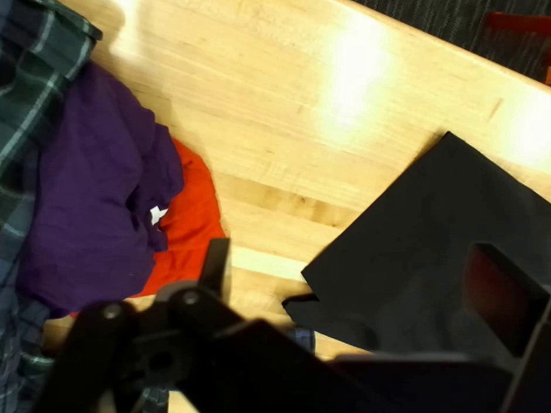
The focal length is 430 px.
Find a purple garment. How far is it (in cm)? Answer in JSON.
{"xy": [111, 176], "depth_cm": 31.0}
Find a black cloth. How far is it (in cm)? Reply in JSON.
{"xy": [390, 305], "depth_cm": 49.1}
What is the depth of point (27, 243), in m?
0.324
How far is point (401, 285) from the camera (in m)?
0.493
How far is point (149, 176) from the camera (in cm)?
34.4
